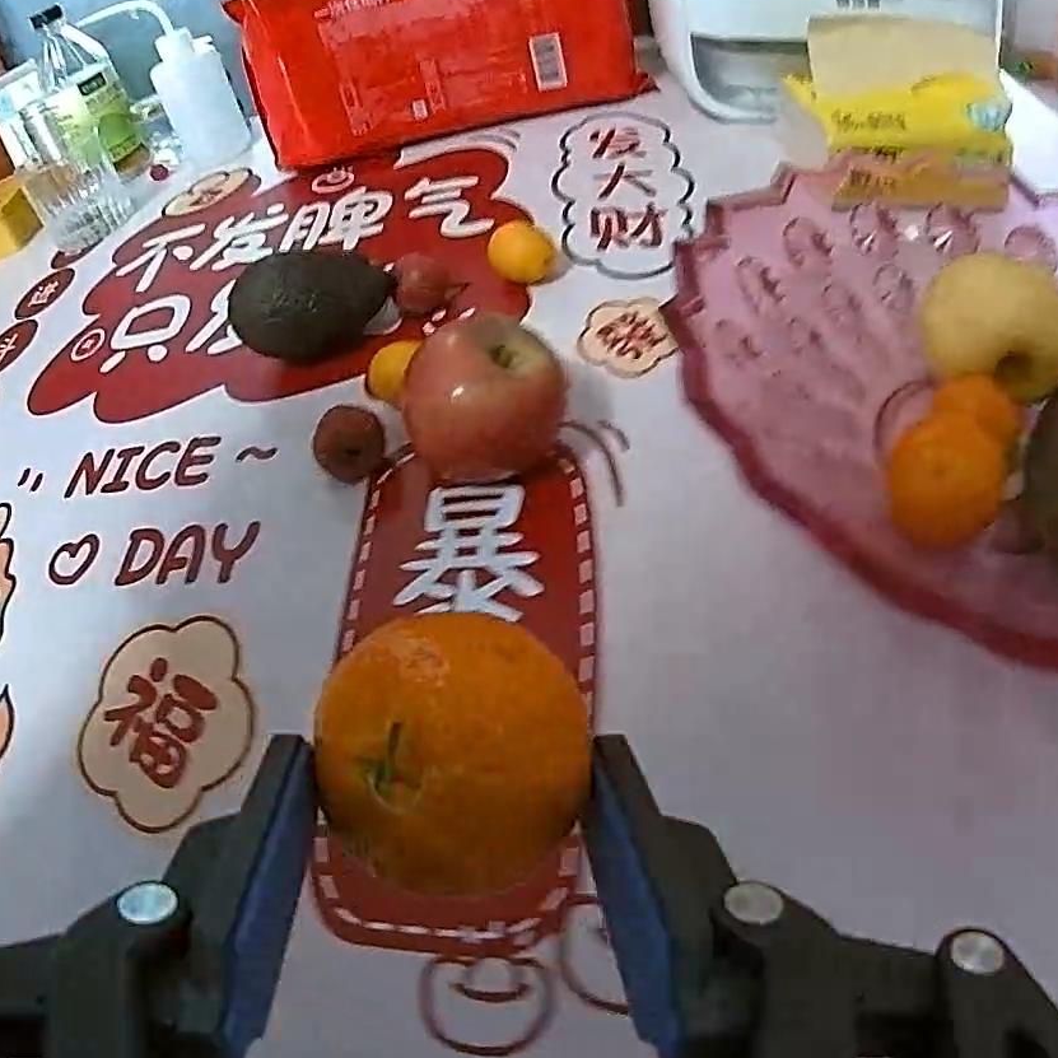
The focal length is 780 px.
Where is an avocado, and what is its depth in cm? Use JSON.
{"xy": [299, 304], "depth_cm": 35.9}
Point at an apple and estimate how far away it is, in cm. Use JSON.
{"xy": [483, 390], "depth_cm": 27.8}
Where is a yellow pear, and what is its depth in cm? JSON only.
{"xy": [992, 316], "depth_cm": 23.6}
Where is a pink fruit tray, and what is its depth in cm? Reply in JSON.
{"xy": [795, 304], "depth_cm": 29.4}
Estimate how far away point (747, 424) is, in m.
0.23
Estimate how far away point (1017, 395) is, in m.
0.25
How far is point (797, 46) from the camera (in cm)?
39.7
